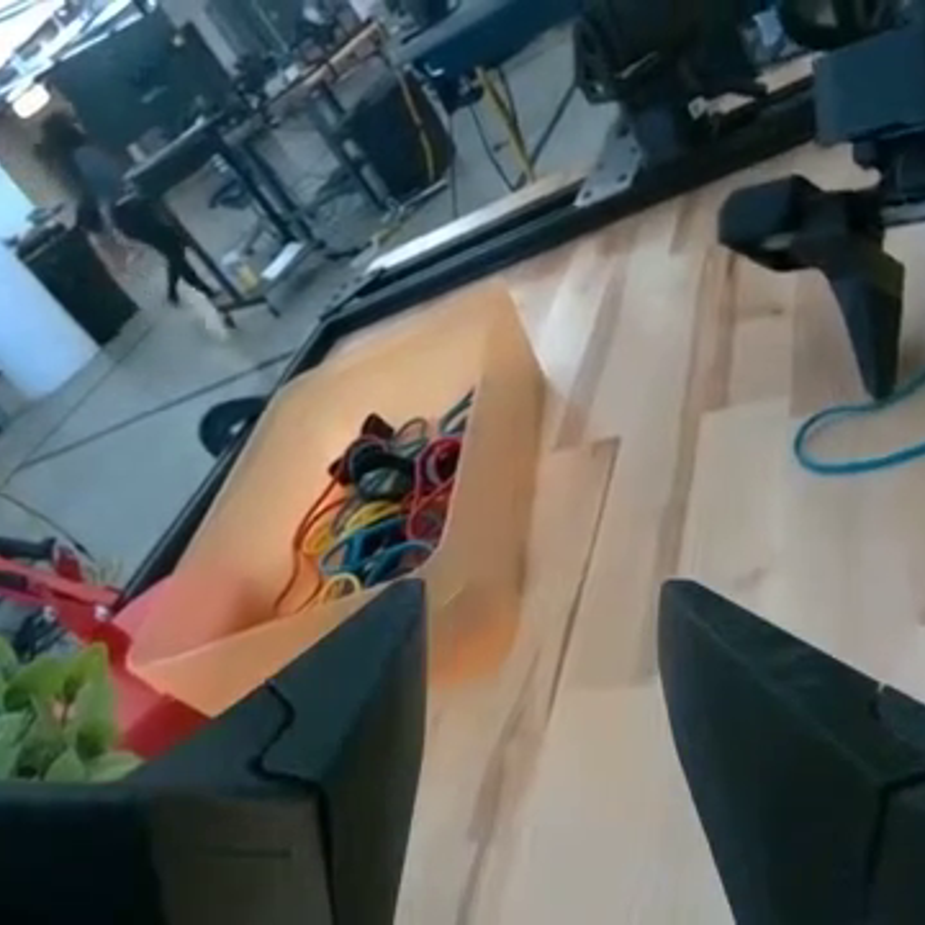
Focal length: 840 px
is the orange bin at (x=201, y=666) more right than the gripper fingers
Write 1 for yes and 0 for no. 0
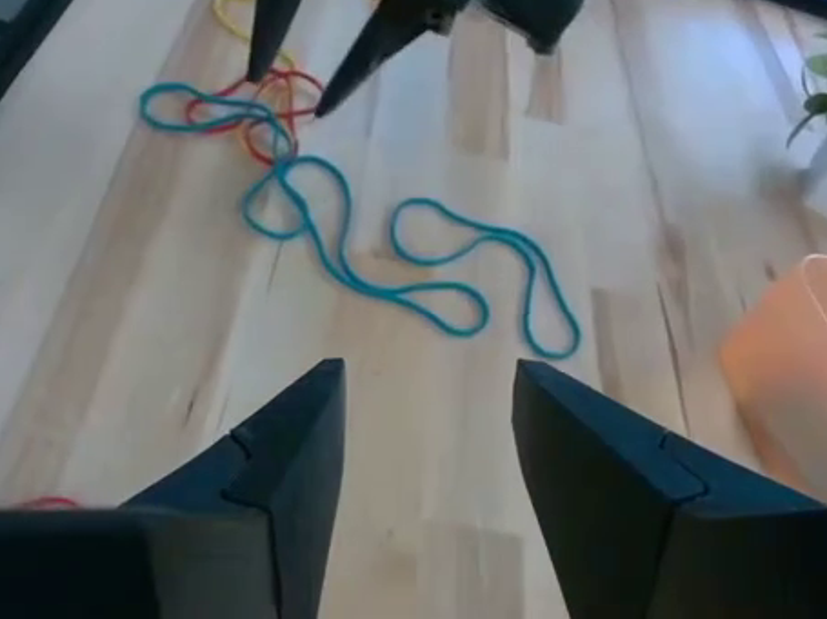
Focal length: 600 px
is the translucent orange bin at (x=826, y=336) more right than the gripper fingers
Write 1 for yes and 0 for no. 1
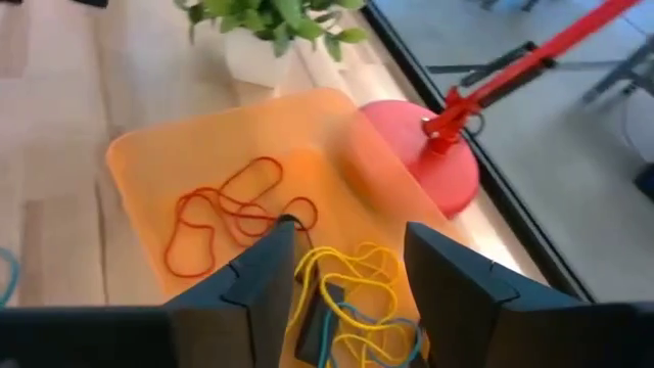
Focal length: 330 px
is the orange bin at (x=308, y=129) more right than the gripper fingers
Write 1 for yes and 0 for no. 0
